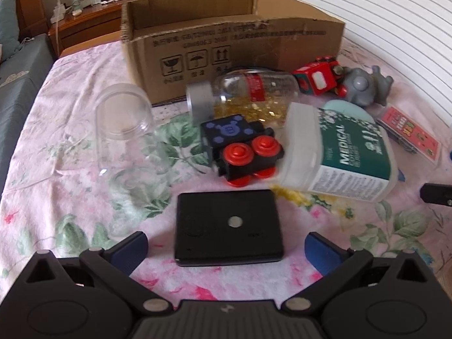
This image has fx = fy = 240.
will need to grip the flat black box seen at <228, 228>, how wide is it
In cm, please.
6.7 centimeters.
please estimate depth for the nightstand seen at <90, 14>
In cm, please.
75.3 centimeters.
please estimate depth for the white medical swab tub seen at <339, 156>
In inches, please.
5.5 inches.
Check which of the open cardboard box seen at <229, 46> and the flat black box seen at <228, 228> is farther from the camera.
The open cardboard box.
